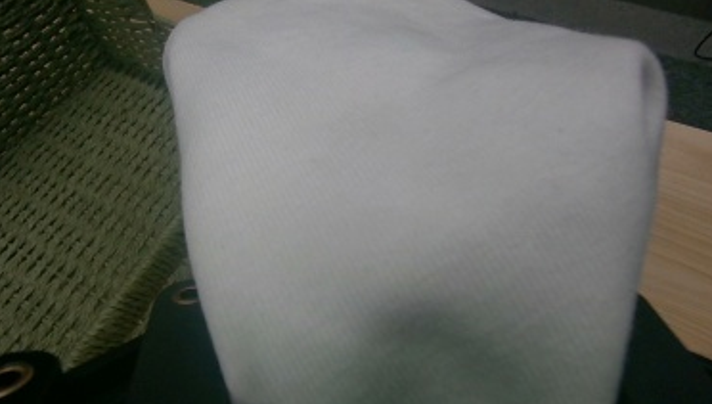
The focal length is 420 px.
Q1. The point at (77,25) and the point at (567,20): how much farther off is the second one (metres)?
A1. ~0.954 m

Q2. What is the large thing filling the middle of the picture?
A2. It is a piece of white cloth.

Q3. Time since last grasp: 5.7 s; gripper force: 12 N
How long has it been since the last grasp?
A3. It has been 5.7 s since the last grasp.

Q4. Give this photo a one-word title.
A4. Fabric

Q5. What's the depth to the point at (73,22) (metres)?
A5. ~0.340 m

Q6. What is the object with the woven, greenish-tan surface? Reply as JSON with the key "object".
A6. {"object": "basket"}

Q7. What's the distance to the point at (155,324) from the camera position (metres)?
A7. ~0.072 m

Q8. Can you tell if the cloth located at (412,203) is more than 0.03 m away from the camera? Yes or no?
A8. yes

